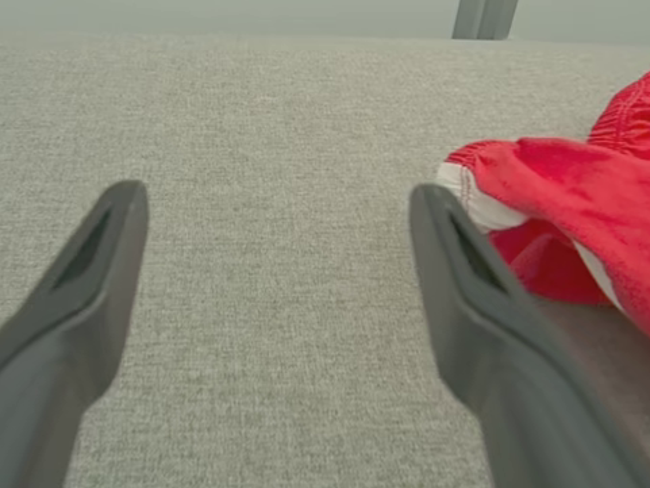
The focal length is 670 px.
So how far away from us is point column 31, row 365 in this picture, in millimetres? Roughly 72 millimetres.
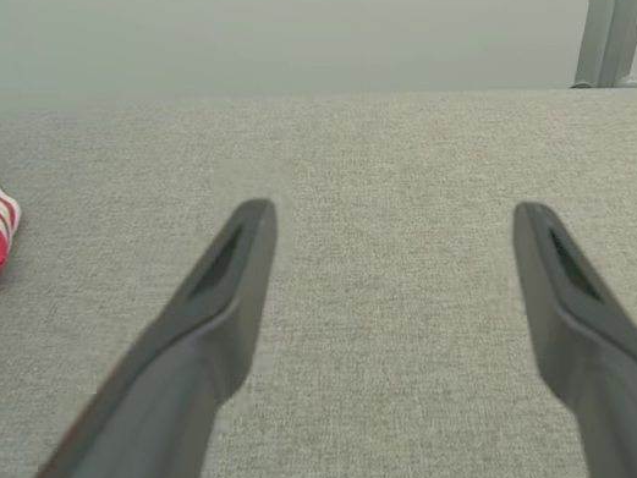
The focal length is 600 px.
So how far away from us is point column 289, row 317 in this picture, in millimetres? Roughly 252 millimetres.
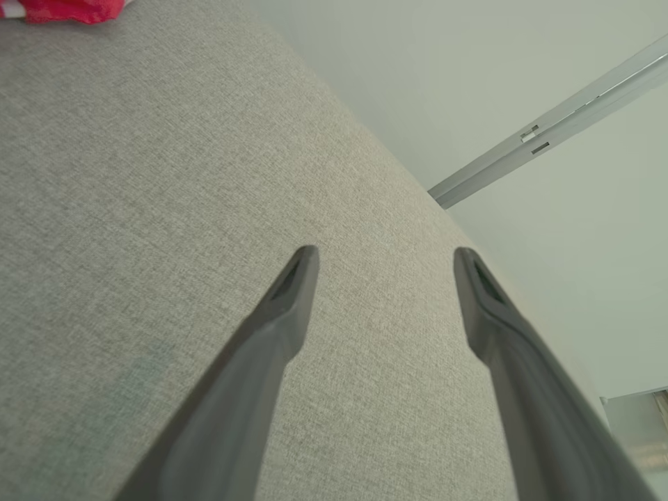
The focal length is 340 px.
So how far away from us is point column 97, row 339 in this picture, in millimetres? Roughly 137 millimetres.
